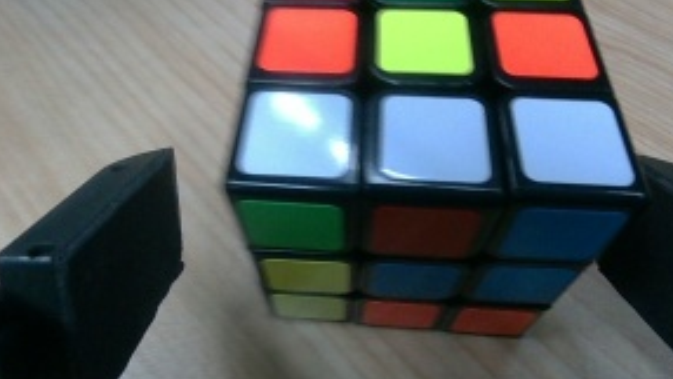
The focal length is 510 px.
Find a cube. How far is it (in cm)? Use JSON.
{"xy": [429, 144], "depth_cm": 6.9}
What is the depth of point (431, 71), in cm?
7.7
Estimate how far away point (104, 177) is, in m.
0.079
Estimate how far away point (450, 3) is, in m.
0.086
